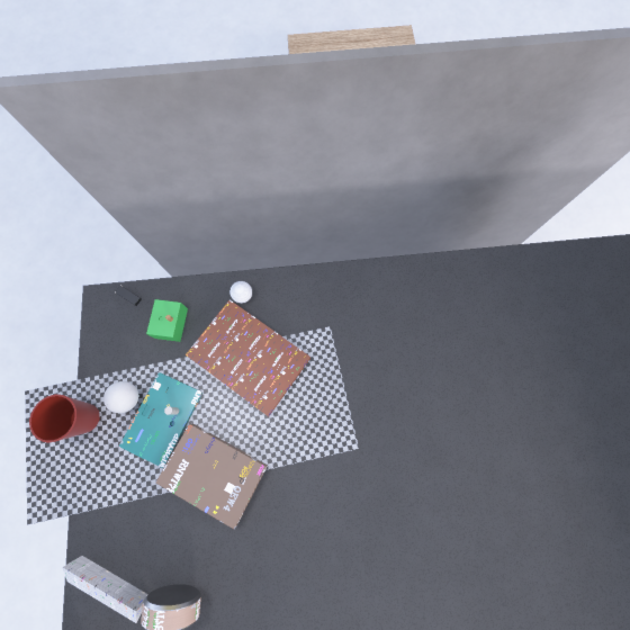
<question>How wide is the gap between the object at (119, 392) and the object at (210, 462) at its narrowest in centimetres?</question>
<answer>10.5cm</answer>
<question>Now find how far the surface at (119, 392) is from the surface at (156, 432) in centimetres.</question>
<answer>9.9cm</answer>
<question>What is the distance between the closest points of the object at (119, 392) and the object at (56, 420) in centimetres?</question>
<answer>2.5cm</answer>
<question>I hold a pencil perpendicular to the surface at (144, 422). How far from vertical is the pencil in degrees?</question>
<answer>0 deg</answer>
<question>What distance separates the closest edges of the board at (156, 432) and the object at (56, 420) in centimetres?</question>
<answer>5.8cm</answer>
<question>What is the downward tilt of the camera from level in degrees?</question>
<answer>75 deg</answer>
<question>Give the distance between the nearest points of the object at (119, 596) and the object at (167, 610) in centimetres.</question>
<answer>0.8cm</answer>
